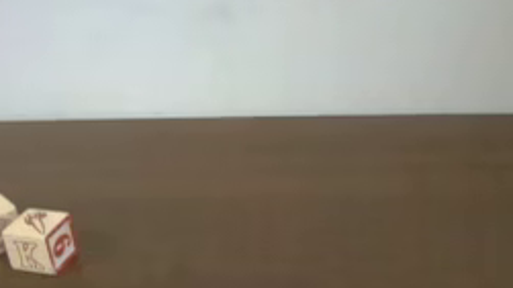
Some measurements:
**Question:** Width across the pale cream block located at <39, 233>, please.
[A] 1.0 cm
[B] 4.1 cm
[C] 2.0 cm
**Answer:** [B] 4.1 cm

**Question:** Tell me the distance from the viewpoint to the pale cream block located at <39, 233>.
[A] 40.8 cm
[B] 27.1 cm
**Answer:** [A] 40.8 cm

